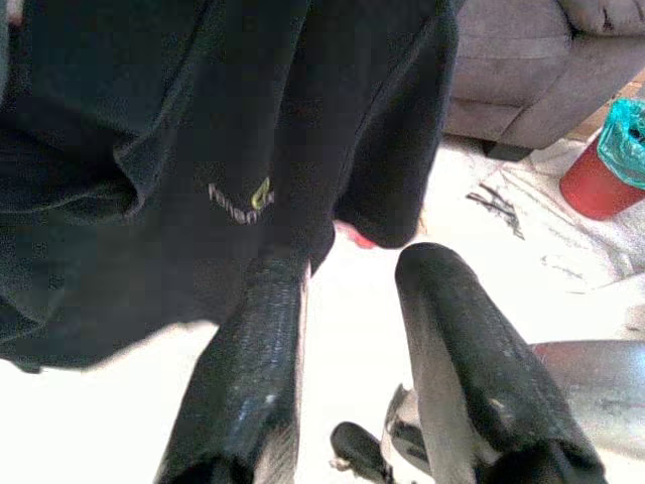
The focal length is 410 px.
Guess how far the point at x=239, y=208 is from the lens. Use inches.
10.9 in.

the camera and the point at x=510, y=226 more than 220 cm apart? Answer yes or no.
No.

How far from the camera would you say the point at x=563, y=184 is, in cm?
Around 118.1 cm.

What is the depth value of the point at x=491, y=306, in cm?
That's 7.0 cm.

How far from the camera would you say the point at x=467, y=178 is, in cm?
114.4 cm, roughly.

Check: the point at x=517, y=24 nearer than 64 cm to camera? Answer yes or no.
No.

